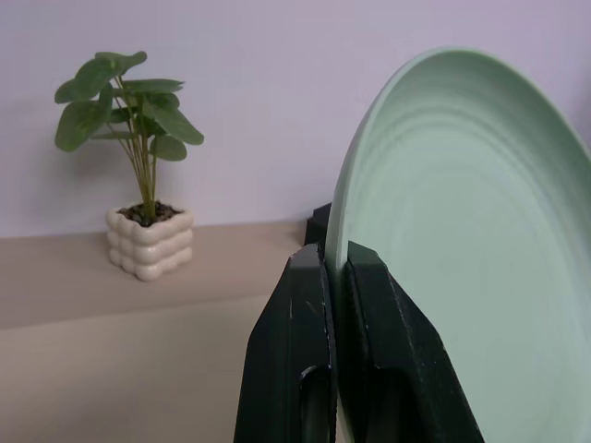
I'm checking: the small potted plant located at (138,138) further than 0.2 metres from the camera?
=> yes
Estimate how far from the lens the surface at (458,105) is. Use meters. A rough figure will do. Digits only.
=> 0.16
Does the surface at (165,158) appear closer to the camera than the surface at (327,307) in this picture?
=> no
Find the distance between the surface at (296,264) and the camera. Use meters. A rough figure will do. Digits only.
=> 0.08
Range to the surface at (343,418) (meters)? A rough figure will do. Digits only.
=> 0.07
